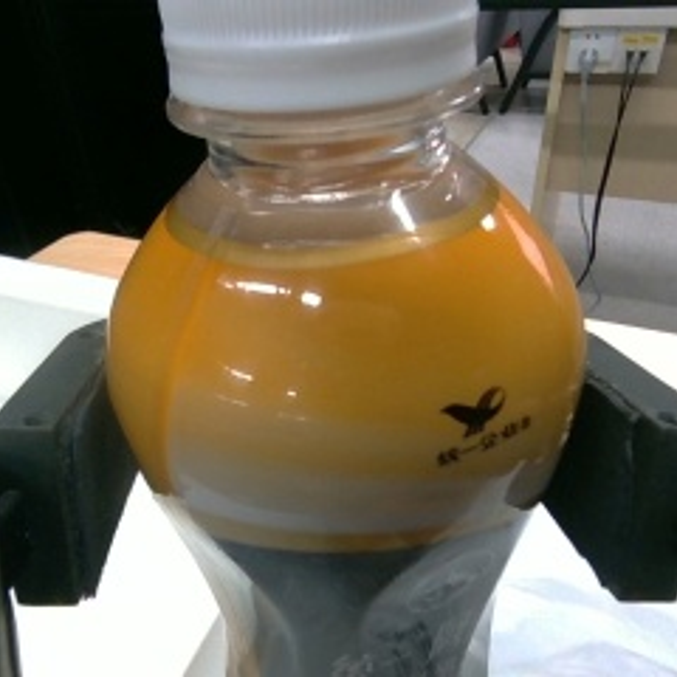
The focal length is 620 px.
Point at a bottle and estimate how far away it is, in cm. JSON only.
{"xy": [345, 348], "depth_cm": 6.0}
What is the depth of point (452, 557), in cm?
7.2
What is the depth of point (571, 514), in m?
0.088
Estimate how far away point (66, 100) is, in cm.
132.1
